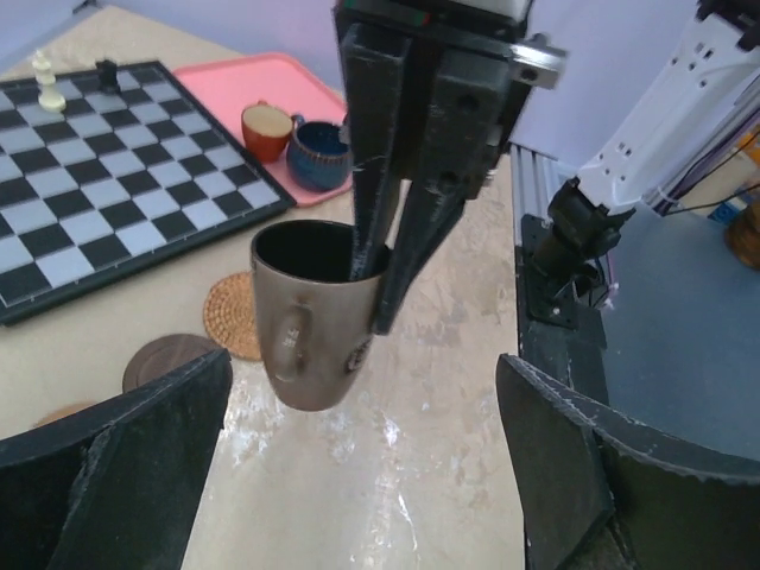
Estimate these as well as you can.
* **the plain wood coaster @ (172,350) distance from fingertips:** 33 cm.
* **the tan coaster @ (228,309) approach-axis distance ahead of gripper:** 21 cm.
